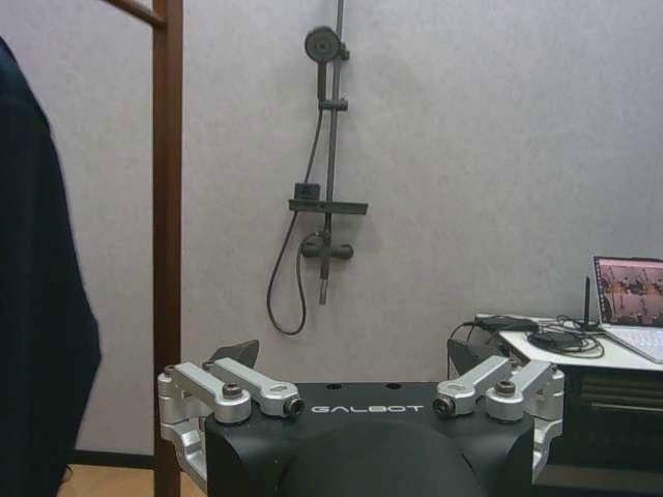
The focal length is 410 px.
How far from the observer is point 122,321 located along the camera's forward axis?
161.6 centimetres

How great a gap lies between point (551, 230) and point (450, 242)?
377mm

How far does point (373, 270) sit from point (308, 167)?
459mm

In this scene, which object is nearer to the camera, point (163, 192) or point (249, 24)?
point (163, 192)

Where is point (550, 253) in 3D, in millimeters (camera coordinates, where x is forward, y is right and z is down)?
(1524, 809, -6)

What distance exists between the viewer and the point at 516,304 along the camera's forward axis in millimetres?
1547

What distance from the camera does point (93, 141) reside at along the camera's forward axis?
1.55 meters

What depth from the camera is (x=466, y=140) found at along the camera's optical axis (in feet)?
4.91

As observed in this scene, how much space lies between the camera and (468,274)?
60.76 inches

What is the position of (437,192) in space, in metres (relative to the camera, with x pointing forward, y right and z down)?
(1.519, 0.385, -0.233)

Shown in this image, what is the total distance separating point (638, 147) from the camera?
1.48 meters

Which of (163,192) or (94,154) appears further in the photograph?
(94,154)

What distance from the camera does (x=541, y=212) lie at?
151.1 centimetres

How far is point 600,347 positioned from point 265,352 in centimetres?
112.2

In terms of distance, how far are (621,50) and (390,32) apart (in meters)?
0.82

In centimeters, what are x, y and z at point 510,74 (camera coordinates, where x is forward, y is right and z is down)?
(146.8, 63.6, -65.3)

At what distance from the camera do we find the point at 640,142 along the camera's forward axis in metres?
1.47

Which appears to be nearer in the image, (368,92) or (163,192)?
(163,192)

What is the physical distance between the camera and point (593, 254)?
1518 millimetres

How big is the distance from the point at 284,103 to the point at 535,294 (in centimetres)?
118.1

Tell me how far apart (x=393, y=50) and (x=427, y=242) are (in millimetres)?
713
